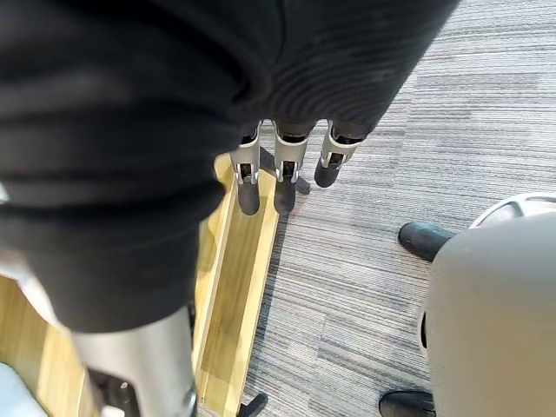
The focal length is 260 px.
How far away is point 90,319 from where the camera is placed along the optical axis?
0.050 m

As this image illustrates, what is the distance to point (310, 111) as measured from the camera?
7.4 centimetres

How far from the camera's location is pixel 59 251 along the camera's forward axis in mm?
43

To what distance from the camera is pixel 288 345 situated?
58.8cm

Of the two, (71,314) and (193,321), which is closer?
(71,314)

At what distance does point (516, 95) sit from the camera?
434mm

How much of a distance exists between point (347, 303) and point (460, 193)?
0.967 feet

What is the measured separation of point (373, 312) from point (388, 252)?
12.2cm

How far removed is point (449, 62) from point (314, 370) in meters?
0.666

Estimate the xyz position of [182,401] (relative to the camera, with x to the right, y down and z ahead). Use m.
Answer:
(-0.022, 0.046, 0.065)

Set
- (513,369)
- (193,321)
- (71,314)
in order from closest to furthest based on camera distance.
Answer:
(71,314) → (193,321) → (513,369)

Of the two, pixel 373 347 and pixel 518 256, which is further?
pixel 373 347

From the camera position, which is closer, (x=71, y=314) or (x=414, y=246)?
(x=71, y=314)

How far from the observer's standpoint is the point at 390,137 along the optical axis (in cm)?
52.0

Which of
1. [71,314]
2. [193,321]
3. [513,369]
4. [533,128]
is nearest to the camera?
[71,314]

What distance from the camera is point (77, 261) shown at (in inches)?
1.75

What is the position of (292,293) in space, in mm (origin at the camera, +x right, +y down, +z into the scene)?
(49, 169, 594)

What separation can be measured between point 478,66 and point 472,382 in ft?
1.821

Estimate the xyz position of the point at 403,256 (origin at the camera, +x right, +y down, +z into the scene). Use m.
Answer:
(0.253, 0.072, 0.498)

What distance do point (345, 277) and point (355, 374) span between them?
19.2 centimetres

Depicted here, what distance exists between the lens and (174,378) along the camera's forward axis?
0.062 meters

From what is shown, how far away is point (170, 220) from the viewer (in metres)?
0.050

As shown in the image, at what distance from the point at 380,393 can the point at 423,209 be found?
362 mm
